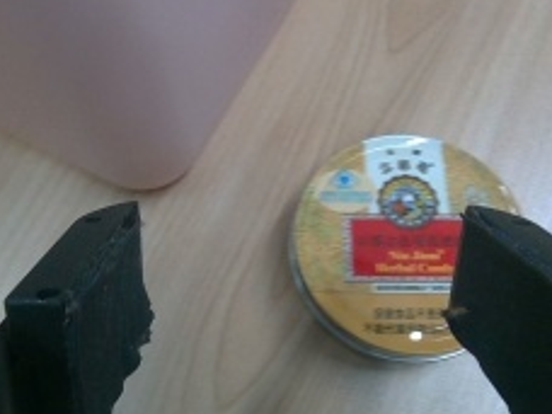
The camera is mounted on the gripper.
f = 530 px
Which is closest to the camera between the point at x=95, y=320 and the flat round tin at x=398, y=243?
The point at x=95, y=320.

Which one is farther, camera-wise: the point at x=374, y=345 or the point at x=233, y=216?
The point at x=233, y=216.

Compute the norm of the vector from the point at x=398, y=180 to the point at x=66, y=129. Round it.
Approximately 10cm.

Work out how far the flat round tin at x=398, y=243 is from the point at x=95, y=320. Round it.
Approximately 10cm.

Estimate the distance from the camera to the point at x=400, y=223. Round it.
Approximately 16cm.

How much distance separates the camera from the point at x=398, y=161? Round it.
Approximately 17cm.

